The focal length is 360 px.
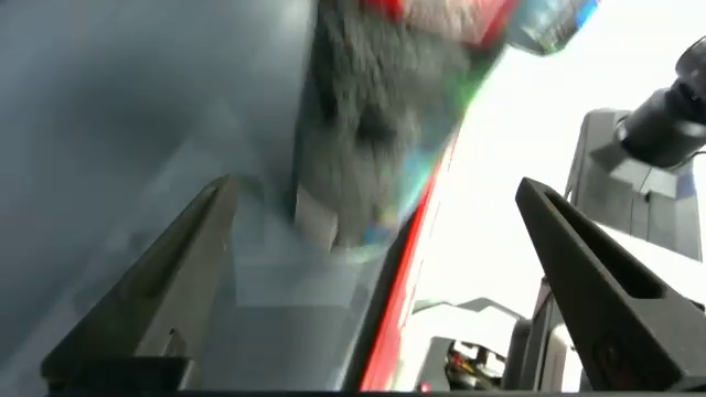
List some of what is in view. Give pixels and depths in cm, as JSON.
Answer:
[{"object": "can", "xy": [364, 131], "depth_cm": 11.5}]

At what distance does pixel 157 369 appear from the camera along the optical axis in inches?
2.40

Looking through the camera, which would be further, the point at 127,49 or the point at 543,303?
the point at 543,303

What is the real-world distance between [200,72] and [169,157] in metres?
0.066

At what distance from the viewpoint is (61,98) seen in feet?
0.700

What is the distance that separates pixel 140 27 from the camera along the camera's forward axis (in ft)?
0.803

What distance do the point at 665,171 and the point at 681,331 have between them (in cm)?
48.5

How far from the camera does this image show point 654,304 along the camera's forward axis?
7.8cm

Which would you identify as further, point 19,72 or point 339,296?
point 19,72

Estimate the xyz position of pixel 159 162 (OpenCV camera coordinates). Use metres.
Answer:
(-0.110, -0.024, 0.205)

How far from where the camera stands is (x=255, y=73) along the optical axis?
242 mm

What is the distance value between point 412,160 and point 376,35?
46mm

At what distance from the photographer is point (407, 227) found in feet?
0.694

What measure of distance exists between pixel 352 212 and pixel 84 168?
156 mm

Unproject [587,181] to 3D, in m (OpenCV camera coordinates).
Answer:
(0.289, -0.029, 0.442)

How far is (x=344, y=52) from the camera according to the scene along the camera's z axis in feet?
0.324

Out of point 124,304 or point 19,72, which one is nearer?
point 124,304

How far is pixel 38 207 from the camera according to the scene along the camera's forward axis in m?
0.185
